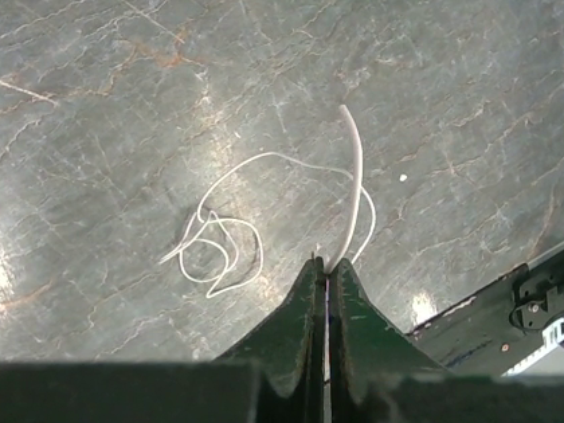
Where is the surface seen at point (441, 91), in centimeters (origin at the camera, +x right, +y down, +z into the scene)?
(14.1, -10.6, 45.4)

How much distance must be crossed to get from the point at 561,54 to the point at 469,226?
202mm

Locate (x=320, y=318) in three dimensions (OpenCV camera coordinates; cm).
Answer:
(0.7, 2.1, 10.1)

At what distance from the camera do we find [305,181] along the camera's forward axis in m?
0.419

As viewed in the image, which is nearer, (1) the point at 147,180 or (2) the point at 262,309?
(1) the point at 147,180

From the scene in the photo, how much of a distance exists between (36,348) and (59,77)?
7.00 inches

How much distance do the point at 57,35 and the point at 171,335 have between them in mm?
218

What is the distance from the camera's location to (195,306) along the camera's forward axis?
40.5 centimetres

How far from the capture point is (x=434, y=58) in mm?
444

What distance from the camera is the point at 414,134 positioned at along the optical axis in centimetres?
45.2

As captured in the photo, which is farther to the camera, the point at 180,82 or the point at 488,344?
the point at 488,344

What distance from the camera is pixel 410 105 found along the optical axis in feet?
1.455

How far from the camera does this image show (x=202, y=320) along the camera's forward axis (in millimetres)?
409

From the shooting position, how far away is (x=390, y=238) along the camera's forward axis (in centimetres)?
46.5

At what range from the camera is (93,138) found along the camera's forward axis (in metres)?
0.351

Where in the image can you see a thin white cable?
(361, 164)

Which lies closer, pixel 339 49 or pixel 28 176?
pixel 28 176

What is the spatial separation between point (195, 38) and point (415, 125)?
0.201m
